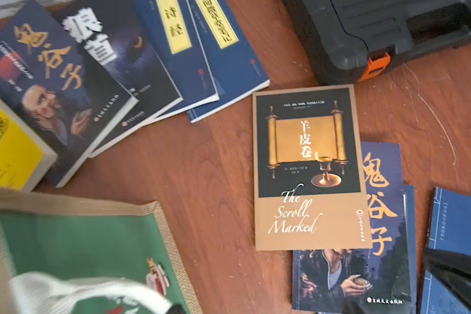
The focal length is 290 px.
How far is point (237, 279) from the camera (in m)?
0.381
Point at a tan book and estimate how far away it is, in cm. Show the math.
Location: (308, 169)
Edge pixels: (253, 172), (362, 166)
Size in pixels = √((362 - 253)² + (172 - 166)²) = 109 px
Real size ≈ 14.7 cm
Distance = focal length × real size / size in pixels = 290 × 14.7 / 109 = 39.1 cm
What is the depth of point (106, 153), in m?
0.405
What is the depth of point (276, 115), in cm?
42.3
